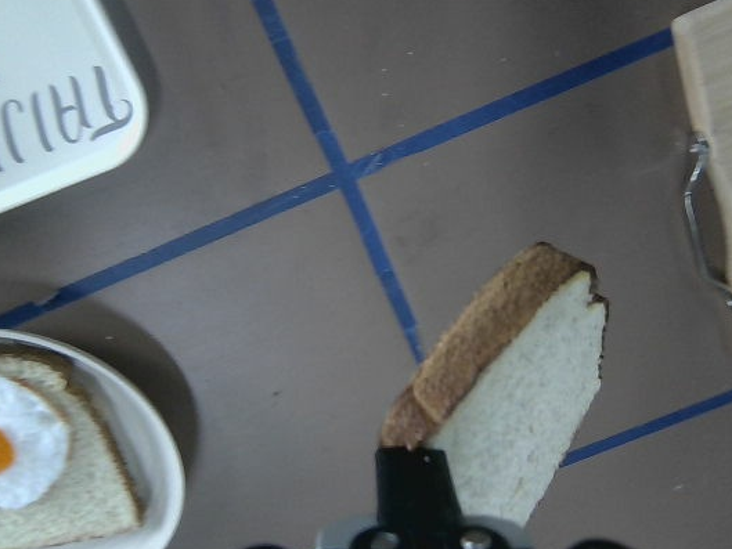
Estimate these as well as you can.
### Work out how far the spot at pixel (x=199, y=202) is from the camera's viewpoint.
approx. 0.35 m

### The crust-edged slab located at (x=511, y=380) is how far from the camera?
approx. 0.17 m

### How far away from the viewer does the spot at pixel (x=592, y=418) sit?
approx. 0.42 m

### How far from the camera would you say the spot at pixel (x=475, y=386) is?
approx. 0.16 m

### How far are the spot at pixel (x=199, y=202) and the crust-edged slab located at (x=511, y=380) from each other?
approx. 0.23 m

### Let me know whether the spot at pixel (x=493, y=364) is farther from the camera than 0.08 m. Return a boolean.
true

